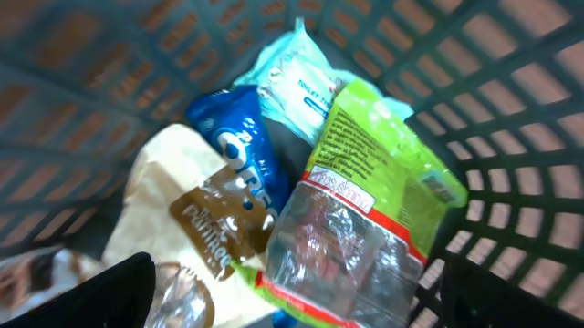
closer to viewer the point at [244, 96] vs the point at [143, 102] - the point at [143, 102]
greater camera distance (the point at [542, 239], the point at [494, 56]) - the point at [542, 239]
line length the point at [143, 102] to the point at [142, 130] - 3.0 centimetres
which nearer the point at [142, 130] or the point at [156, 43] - the point at [156, 43]
